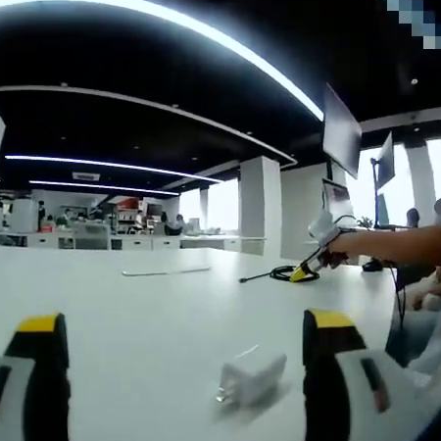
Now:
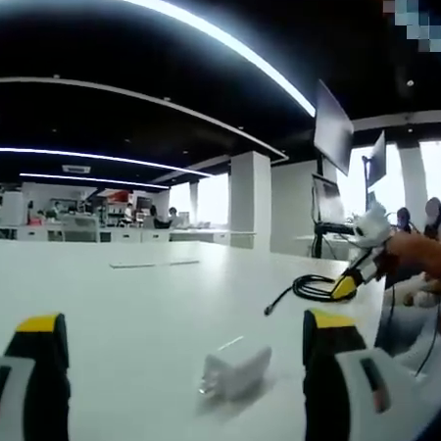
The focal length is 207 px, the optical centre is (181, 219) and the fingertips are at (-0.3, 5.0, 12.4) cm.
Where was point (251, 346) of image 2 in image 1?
[267, 354]
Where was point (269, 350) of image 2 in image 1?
[285, 357]
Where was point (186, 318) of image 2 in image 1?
[200, 326]
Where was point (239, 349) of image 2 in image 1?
[255, 357]
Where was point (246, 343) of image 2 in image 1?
[262, 351]
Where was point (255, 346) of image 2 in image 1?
[271, 354]
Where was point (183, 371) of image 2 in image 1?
[196, 380]
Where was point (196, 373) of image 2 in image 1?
[211, 382]
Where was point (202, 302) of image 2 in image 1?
[214, 310]
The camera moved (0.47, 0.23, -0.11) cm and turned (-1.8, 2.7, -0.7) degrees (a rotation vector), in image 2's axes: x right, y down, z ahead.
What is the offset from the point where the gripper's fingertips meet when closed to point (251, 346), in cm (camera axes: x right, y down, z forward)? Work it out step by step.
Match in image 1: (267, 354)
Lens distortion: too large to triangulate
Estimated depth ≈ 13.4 cm
Right of the camera ≈ 5.5 cm
Down from the camera ≈ 10.1 cm
Offset = (right, down, depth) - fingertips = (5.5, 10.1, 13.4) - (-0.3, 5.0, 12.4) = (5.8, 5.1, 1.0) cm
Between the fingers? no
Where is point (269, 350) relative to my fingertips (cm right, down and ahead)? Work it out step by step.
Match in image 1: (285, 357)
Lens distortion: too large to triangulate
Estimated depth ≈ 13.2 cm
Right of the camera ≈ 7.2 cm
Down from the camera ≈ 10.7 cm
Offset = (right, down, depth) - fingertips = (7.2, 10.7, 13.2) - (-0.3, 5.0, 12.4) = (7.5, 5.7, 0.8) cm
Between the fingers? no
